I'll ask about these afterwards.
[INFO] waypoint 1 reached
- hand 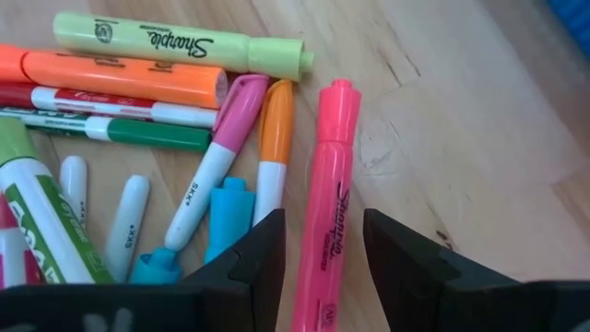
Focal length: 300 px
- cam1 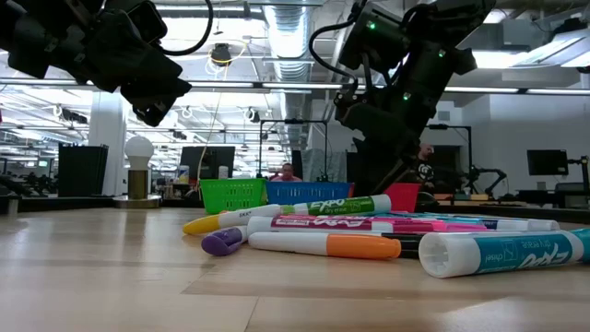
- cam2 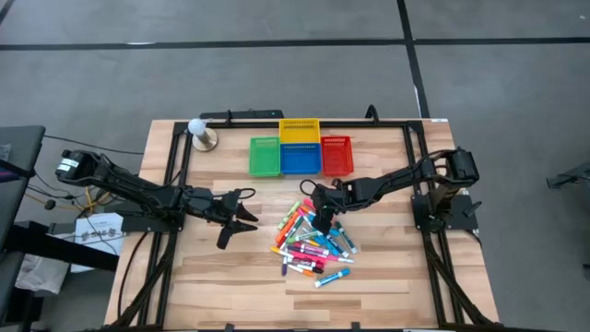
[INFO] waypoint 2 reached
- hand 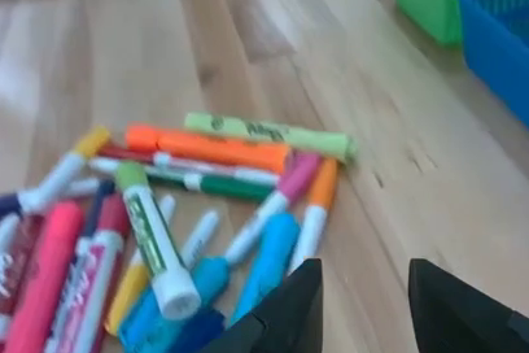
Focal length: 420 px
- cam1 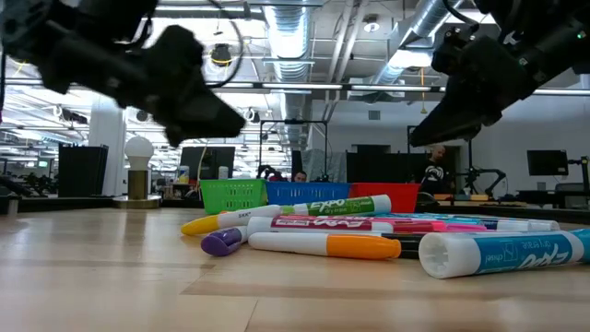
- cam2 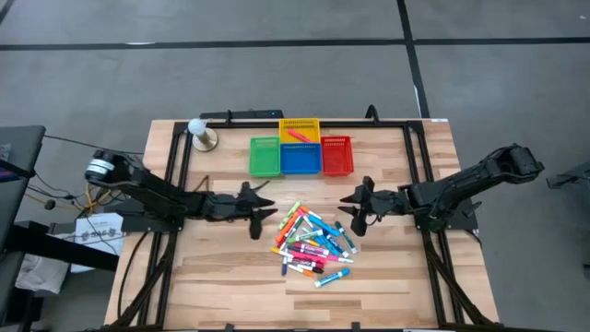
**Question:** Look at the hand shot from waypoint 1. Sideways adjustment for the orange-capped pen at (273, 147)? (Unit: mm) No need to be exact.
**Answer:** 21 mm left

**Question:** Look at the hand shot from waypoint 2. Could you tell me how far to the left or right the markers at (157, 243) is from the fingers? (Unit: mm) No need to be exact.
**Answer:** 97 mm left

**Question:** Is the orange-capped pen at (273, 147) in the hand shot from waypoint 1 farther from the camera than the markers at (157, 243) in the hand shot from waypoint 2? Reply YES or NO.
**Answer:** NO

